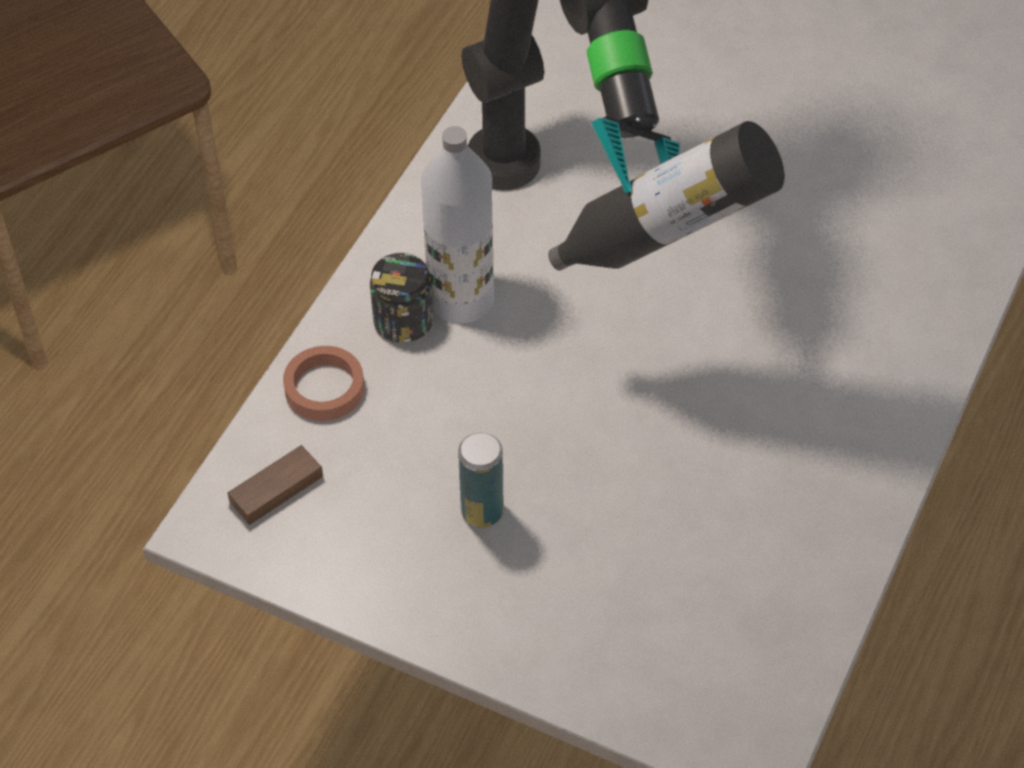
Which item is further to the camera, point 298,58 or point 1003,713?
point 298,58

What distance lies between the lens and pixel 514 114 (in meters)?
2.729

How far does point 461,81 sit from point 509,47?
4.524ft

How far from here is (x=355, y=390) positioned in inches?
101.76

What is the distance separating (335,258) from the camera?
3701 millimetres

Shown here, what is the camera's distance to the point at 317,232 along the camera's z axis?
373.9 cm

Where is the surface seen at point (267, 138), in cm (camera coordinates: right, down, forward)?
(-46.6, -46.8, 388.0)

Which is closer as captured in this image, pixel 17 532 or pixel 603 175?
pixel 603 175

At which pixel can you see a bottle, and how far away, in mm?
[458, 230], 2529 mm

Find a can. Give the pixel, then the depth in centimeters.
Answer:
(481,479), 240.0 centimeters

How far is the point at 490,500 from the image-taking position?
2.441 metres

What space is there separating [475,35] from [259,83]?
1.442 ft

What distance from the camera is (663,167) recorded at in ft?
7.705

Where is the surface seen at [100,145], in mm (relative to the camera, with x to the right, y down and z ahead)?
(-657, -381, 3251)

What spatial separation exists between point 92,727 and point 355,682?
41.0cm

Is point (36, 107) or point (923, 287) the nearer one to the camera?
point (923, 287)

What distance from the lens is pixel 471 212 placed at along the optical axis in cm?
250.8

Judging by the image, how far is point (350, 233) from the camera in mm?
3737

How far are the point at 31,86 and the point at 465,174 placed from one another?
1139 mm
